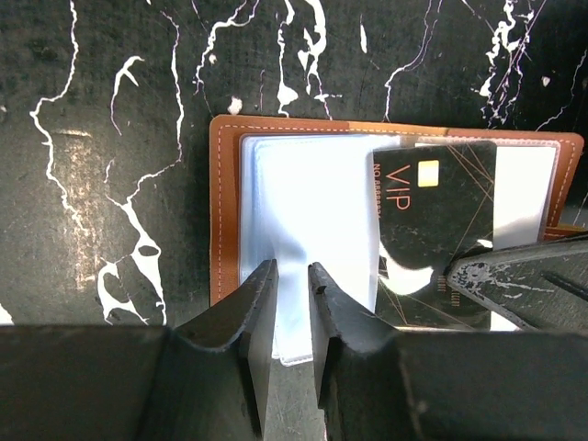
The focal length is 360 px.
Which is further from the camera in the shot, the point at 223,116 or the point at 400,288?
the point at 400,288

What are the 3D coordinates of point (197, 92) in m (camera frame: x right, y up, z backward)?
(-0.036, 0.049, -0.132)

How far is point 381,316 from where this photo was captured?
0.566 feet

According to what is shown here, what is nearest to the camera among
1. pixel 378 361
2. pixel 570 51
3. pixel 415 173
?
pixel 378 361

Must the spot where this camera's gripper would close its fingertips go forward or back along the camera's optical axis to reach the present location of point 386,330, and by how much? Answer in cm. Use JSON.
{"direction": "back", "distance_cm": 7.1}

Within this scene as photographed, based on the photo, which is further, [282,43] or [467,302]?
[467,302]

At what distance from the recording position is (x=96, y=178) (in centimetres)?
12.9

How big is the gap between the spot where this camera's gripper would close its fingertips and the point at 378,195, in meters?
0.050

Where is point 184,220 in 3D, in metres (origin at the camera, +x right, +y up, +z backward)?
(-0.044, 0.002, -0.143)

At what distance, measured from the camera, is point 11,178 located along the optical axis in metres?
0.122

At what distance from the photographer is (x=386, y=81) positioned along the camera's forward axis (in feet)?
0.499

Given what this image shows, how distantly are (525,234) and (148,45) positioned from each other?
6.81 inches

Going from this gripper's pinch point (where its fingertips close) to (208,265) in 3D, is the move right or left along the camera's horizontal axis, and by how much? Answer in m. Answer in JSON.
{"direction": "left", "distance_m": 0.035}

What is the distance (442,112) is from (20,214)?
176mm

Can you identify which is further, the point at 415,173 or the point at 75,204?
the point at 415,173

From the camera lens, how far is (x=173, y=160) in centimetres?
13.6

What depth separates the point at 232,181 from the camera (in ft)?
0.469

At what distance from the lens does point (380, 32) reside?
0.146 meters

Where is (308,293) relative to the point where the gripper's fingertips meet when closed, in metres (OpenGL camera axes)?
(0.007, -0.011, -0.006)

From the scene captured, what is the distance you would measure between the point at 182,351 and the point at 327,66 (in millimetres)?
131

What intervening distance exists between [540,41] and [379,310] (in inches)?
5.91

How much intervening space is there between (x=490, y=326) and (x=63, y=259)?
187mm

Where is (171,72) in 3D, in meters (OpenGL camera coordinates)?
(-0.044, 0.054, -0.127)

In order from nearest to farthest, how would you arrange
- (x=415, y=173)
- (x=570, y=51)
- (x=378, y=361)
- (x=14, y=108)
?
(x=378, y=361) → (x=14, y=108) → (x=415, y=173) → (x=570, y=51)

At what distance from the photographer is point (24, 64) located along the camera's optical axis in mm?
115

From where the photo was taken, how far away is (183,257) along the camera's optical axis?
14.6 centimetres

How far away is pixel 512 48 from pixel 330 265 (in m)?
0.133
